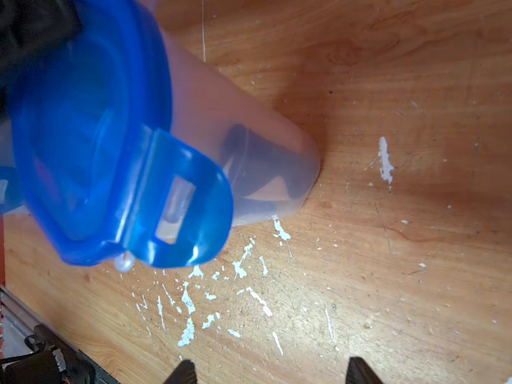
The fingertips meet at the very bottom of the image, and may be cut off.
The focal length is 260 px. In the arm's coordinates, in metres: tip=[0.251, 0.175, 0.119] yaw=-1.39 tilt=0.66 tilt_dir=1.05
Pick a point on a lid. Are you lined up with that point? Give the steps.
Lid: pixel (102, 159)
Spot straight below the gripper: (349, 294)
Gap right in the picture ≈ -0.038 m
Gap up in the picture ≈ 0.070 m
Picture right, in the arm's axes = (cos(yaw), sin(yaw)) = (cos(-1.39), sin(-1.39)) = (0.180, -0.984)
Picture up, in the arm's axes = (-sin(yaw), cos(yaw)) = (0.984, 0.180)
Move = gap right × picture right + gap up × picture up = -0.038 × (0.180, -0.984) + 0.070 × (0.984, 0.180) = (0.062, 0.050) m
New position = tip + move = (0.251, 0.175) + (0.062, 0.050) = (0.313, 0.225) m
Length of the move = √(0.062² + 0.050²) = 0.080 m
Lined up (within 0.02 m)? 0.080 ≥ 0.02, so no
